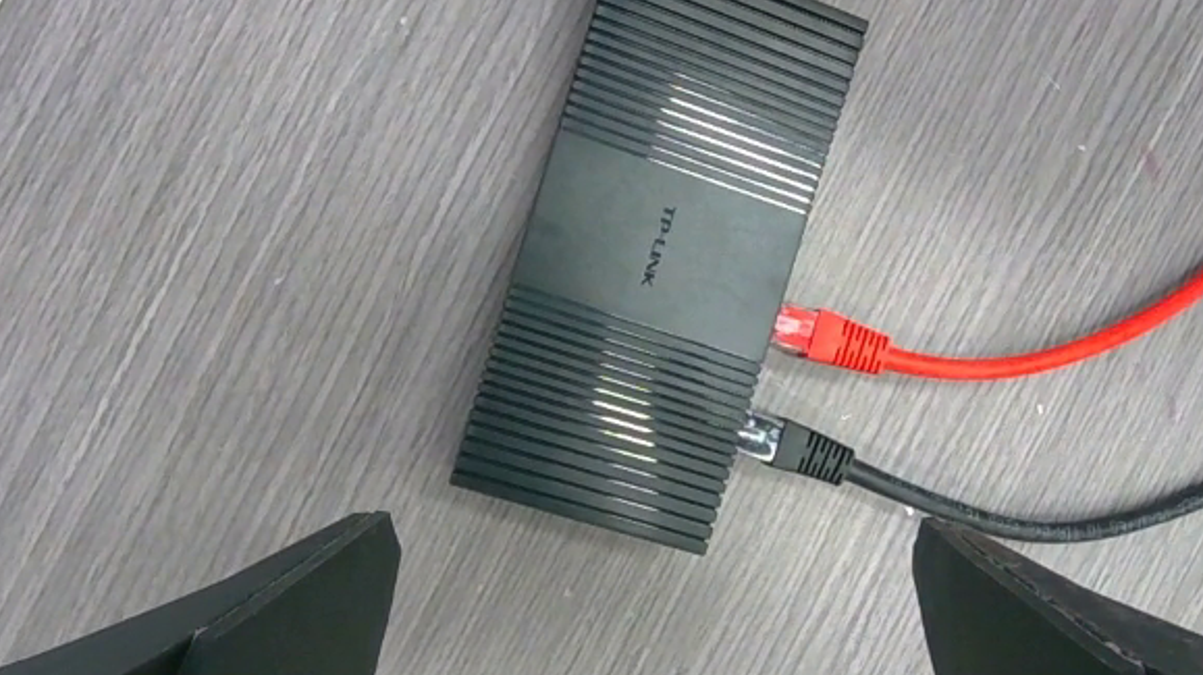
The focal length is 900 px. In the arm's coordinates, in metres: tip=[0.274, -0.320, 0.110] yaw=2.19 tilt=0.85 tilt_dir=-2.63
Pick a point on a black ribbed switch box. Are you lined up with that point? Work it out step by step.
Black ribbed switch box: pixel (715, 65)
Going straight down, the gripper lands at: (616, 493)
Gap right in the picture ≈ 0.023 m
Gap up in the picture ≈ 0.104 m
Picture right, in the arm's axes = (cos(yaw), sin(yaw)) = (cos(2.19), sin(2.19)) = (-0.580, 0.814)
Picture up, in the arm's axes = (-sin(yaw), cos(yaw)) = (-0.814, -0.580)
Move = gap right × picture right + gap up × picture up = 0.023 × (-0.580, 0.814) + 0.104 × (-0.814, -0.580) = (-0.098, -0.042) m
New position = tip + move = (0.274, -0.320) + (-0.098, -0.042) = (0.176, -0.362) m
Distance to move = √((-0.098)² + (-0.042)²) = 0.107 m
Lined up (within 0.02 m)? 0.107 ≥ 0.02, so no
